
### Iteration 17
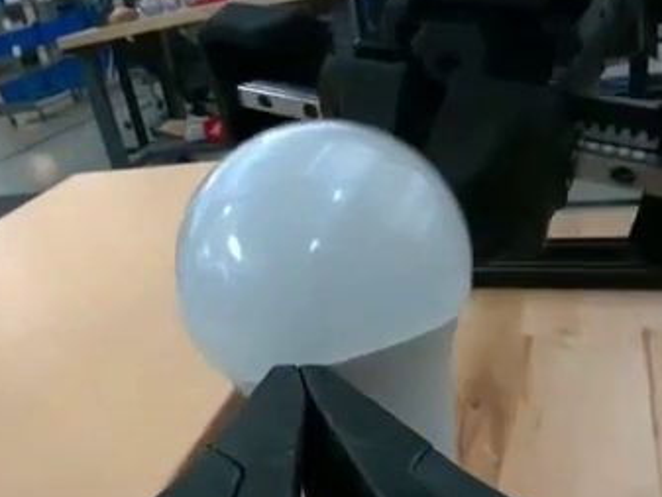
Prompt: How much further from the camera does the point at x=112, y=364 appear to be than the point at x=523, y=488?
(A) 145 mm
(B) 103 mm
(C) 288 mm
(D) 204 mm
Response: (D) 204 mm

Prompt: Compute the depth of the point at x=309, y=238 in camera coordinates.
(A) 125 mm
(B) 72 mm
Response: (A) 125 mm

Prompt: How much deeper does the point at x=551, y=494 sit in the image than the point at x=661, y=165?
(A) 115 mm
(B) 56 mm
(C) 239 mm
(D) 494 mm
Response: (C) 239 mm

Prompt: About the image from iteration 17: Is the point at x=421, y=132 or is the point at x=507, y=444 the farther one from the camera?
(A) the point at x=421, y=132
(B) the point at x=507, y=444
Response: (B) the point at x=507, y=444


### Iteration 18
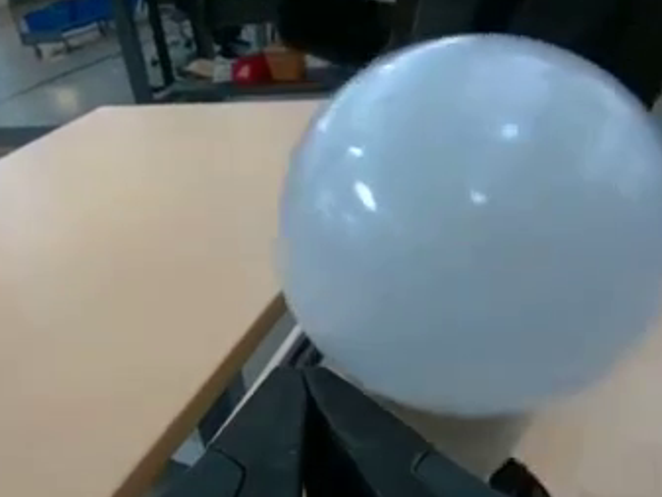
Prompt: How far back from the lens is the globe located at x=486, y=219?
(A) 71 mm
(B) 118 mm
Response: (B) 118 mm

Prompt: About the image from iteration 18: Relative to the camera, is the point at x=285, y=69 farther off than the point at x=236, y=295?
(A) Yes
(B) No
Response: (A) Yes

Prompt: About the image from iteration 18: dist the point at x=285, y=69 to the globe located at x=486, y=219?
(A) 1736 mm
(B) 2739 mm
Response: (B) 2739 mm

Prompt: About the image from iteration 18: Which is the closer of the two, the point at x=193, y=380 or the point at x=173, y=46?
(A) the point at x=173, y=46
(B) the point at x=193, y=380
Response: (B) the point at x=193, y=380

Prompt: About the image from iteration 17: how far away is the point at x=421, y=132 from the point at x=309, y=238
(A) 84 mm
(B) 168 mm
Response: (A) 84 mm

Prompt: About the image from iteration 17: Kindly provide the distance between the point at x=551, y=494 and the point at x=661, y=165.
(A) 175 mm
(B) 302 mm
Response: (B) 302 mm

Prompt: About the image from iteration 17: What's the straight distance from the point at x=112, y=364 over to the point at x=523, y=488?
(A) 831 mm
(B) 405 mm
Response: (B) 405 mm

